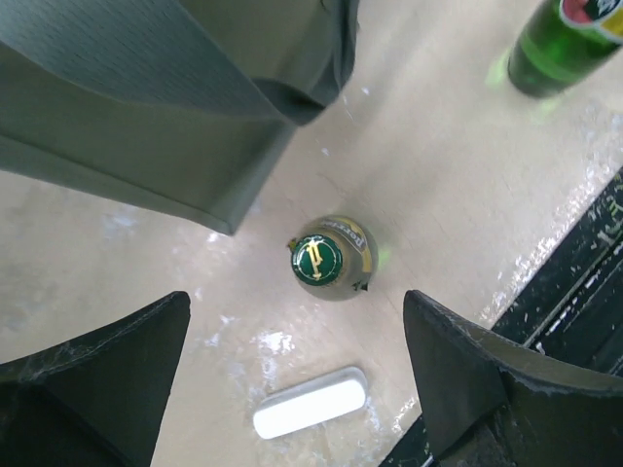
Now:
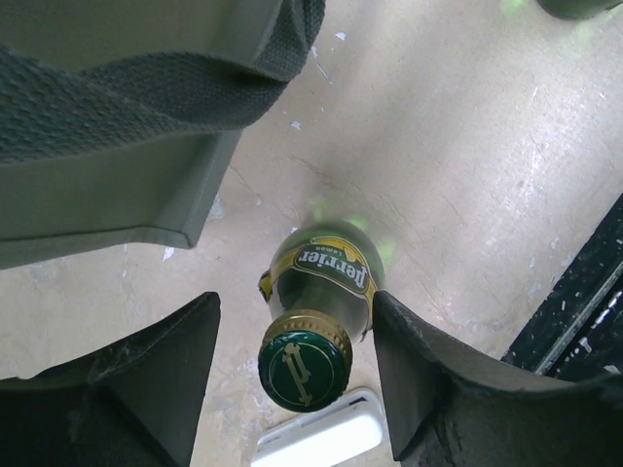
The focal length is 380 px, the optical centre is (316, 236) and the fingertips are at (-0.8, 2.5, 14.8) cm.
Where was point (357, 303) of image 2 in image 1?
[355, 254]
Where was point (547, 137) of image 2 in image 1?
[515, 179]
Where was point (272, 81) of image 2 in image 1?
[317, 105]
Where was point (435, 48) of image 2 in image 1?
[434, 106]
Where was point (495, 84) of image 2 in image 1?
[478, 136]
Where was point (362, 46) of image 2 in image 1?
[380, 99]
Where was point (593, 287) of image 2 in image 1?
[550, 305]
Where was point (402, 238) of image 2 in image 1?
[397, 245]
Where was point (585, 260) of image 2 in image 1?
[544, 281]
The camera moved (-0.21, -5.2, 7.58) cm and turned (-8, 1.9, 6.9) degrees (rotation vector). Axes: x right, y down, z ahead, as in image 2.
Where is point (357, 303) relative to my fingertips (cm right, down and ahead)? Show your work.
Same point in image 1: (355, 254)
Lens distortion: small
With the camera's turn undone = (355, 254) rotated by (8, -1.9, -6.9) degrees = (341, 197)
Shift in y = 197 - 303 = -106 px
Pixels from centre = 197 - 236 = -39 px
Depth = (focal length × move down - pixels from centre × move ahead) / shift = (380 × (-5.2) - (-39) × 7.58) / (-106) = (-1976 - (-295.62)) / (-106) = -1680.38 / (-106) = 15.9 cm
Right of the camera = (x - centre x) × depth / focal length = (357 - 316) × 15.9 / 380 = 1.7 cm
Down from the camera = (y - centre y) × depth / focal length = (303 - 236) × 15.9 / 380 = 2.8 cm
Offset = (right, down, depth) - fingertips = (1.7, 2.8, 15.9) - (-0.8, 2.5, 14.8) = (2.5, 0.3, 1.1) cm
Between the fingers? maybe
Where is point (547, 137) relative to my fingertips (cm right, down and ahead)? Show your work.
Same point in image 1: (515, 179)
Lens distortion: small
With the camera's turn undone = (515, 179) rotated by (8, -1.9, -6.9) degrees = (494, 101)
Shift in x = 494 - 547 = -53 px
Pixels from centre = 494 - 316 = 178 px
Depth = (focal length × move right - pixels from centre × move ahead) / shift = (380 × (-0.21) - 178 × 7.58) / (-53) = (-79.8 - 1349.24) / (-53) = -1429.04 / (-53) = 27.0 cm
Right of the camera ≈ 16.6 cm
Down from the camera ≈ -7.1 cm
Offset = (right, down, depth) - fingertips = (16.6, -7.1, 27.0) - (-0.8, 2.5, 14.8) = (17.4, -9.6, 12.2) cm
Between the fingers? no
